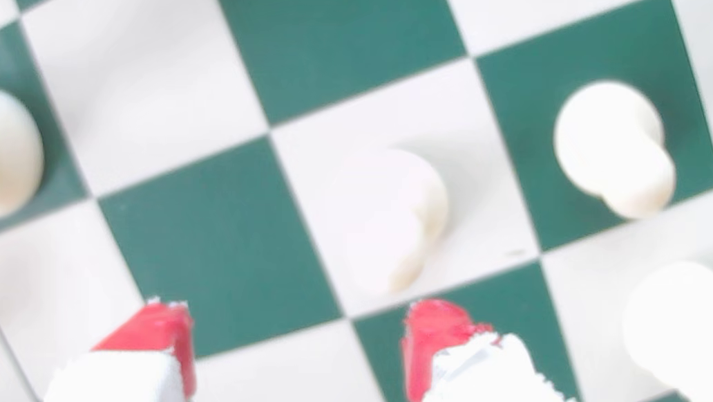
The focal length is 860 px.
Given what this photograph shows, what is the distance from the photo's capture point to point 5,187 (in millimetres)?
147

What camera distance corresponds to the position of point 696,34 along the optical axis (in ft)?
0.437

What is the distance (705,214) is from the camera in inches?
5.61

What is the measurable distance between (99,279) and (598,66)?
0.101m

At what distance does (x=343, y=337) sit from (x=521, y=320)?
33mm

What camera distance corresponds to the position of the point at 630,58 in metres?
0.136

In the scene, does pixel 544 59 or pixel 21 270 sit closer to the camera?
pixel 544 59

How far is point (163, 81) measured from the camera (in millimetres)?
146

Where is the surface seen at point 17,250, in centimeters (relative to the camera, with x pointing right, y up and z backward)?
(-6.8, -1.1, -16.0)

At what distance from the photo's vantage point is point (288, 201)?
150mm

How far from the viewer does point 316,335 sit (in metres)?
0.158

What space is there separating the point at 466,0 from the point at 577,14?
0.74 inches

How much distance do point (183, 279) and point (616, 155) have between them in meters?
0.083

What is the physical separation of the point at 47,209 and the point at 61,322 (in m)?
0.024

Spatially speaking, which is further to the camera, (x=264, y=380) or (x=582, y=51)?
(x=264, y=380)

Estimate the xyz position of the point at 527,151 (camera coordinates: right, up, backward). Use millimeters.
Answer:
(29, 8, -143)

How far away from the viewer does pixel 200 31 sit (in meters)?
0.143

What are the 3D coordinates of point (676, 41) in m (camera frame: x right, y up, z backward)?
(0.055, 0.027, -0.134)

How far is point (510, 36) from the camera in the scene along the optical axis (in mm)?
137

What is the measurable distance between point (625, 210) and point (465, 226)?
3.7 cm
